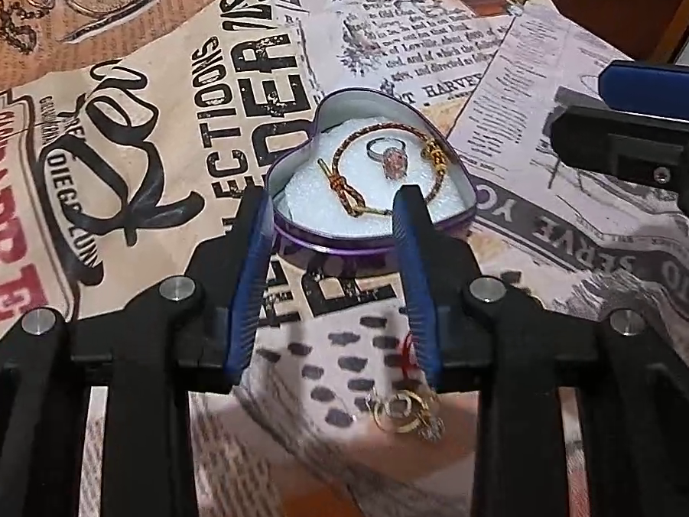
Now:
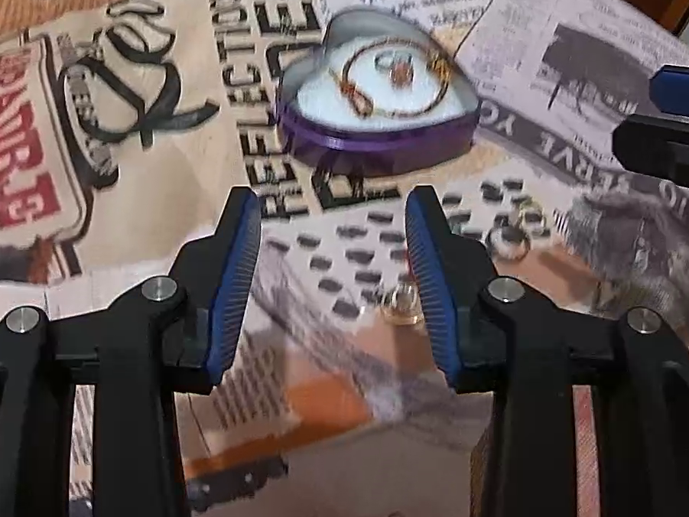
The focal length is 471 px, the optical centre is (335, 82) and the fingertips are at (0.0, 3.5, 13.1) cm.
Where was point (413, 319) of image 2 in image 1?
[407, 426]
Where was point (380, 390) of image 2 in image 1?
[374, 498]
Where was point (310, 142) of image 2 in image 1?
[299, 245]
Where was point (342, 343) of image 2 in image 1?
[336, 451]
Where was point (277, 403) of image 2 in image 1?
[272, 512]
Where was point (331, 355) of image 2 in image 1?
[324, 464]
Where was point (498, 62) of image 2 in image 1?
[496, 136]
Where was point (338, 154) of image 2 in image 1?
[328, 256]
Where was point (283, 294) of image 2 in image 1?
[275, 405]
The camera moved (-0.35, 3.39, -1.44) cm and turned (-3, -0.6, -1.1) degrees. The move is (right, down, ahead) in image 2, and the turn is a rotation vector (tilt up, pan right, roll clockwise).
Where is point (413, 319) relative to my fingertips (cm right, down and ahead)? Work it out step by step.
In image 1: (407, 426)
Lens distortion: too large to triangulate
Estimated depth ≈ 16.7 cm
Right of the camera ≈ 3.1 cm
Down from the camera ≈ 9.4 cm
Offset = (right, down, depth) - fingertips = (3.1, 9.4, 16.7) - (0.0, 3.5, 13.1) = (3.1, 5.9, 3.6) cm
Would the fingertips close on that exact spot? no
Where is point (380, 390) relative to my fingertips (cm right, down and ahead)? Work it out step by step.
In image 1: (374, 498)
Lens distortion: too large to triangulate
Estimated depth ≈ 14.2 cm
Right of the camera ≈ 1.6 cm
Down from the camera ≈ 11.1 cm
Offset = (right, down, depth) - fingertips = (1.6, 11.1, 14.2) - (0.0, 3.5, 13.1) = (1.6, 7.6, 1.1) cm
Would the fingertips close on that exact spot? no
